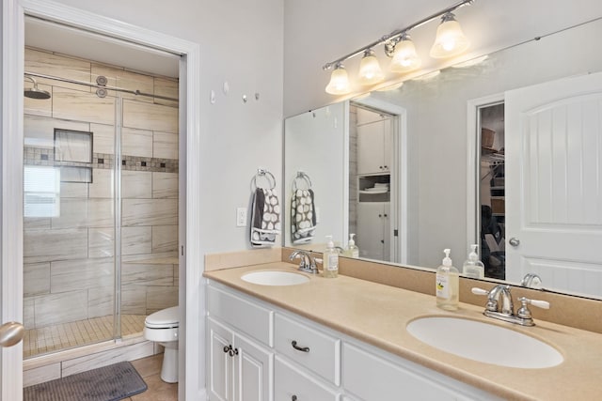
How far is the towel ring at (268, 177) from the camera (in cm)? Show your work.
Endpoints: (254, 174), (276, 185)
True size ≈ 16.4 cm
Size in pixels = √((276 - 254)² + (185 - 174)²) = 25 px
Focal length ≈ 330 px
Distance = focal length · true size / size in pixels = 330 · 16.4 / 25 = 216.5 cm
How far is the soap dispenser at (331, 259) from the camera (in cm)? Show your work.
Endpoints: (331, 235), (330, 277)
True size ≈ 22.9 cm
Size in pixels = √((331 - 330)² + (277 - 235)²) = 42 px
Distance = focal length · true size / size in pixels = 330 · 22.9 / 42 = 179.9 cm
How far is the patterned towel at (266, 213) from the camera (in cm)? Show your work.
Endpoints: (262, 187), (260, 246)
True size ≈ 38.4 cm
Size in pixels = √((262 - 260)² + (246 - 187)²) = 59 px
Distance = focal length · true size / size in pixels = 330 · 38.4 / 59 = 214.8 cm
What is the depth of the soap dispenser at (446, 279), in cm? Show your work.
Endpoints: (448, 248), (446, 310)
True size ≈ 23.3 cm
Size in pixels = √((448 - 446)² + (310 - 248)²) = 62 px
Distance = focal length · true size / size in pixels = 330 · 23.3 / 62 = 124.0 cm
